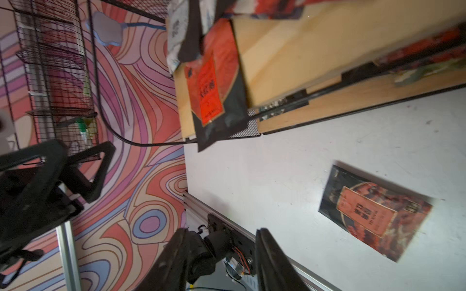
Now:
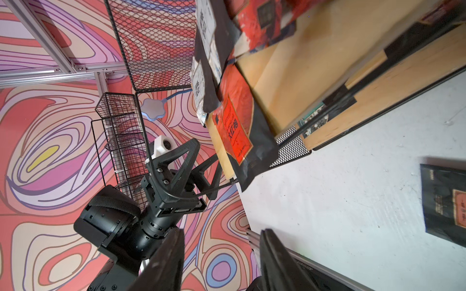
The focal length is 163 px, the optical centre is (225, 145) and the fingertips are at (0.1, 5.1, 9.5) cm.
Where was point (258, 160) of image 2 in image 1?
[225, 127]
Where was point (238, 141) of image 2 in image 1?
[209, 102]
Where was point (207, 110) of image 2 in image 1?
[182, 58]
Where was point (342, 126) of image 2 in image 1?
[291, 121]
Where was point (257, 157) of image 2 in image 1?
[224, 123]
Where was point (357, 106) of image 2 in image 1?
[307, 108]
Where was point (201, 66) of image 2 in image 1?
[187, 4]
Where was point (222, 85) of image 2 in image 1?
[208, 38]
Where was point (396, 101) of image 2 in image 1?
[335, 113]
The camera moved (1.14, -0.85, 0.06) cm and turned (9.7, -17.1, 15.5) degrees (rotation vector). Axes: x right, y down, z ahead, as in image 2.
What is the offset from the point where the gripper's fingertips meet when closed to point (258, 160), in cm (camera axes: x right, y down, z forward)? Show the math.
In image 1: (225, 127)
Lens distortion: small
With the camera's turn undone = (225, 127) rotated by (-9.7, 17.1, -15.5) degrees = (273, 148)
Shift in x = 273 - 258 = 15 px
Pixels from centre = 273 - 225 = 48 px
Depth = (focal length * move right - pixels from centre * move ahead) / shift = (163 * 1.14 - 48 * 0.06) / 15 = (185.82 - 2.88) / 15 = 182.94 / 15 = 12.2 cm
Right of the camera = (x - centre x) * depth / focal length = (258 - 225) * 12.2 / 163 = 2.5 cm
Down from the camera = (y - centre y) * depth / focal length = (160 - 145) * 12.2 / 163 = 1.1 cm
From the fingertips = (right, down, depth) - fingertips = (2.5, 1.1, 12.2) - (0.1, 5.1, 9.5) = (2.4, -4.0, 2.7) cm
Would the fingertips close on that exact spot? no
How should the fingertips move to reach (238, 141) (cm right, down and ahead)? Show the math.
In image 1: (209, 102)
Lens distortion: small, but non-square pixels can throw off triangulation
Depth by eye: about 15.0 cm
Right of the camera = (x - centre x) * depth / focal length = (238 - 225) * 15.0 / 163 = 1.2 cm
Down from the camera = (y - centre y) * depth / focal length = (141 - 145) * 15.0 / 163 = -0.4 cm
From the fingertips = (right, down, depth) - fingertips = (1.2, -0.4, 15.0) - (0.1, 5.1, 9.5) = (1.1, -5.5, 5.5) cm
Would the fingertips close on that exact spot? no
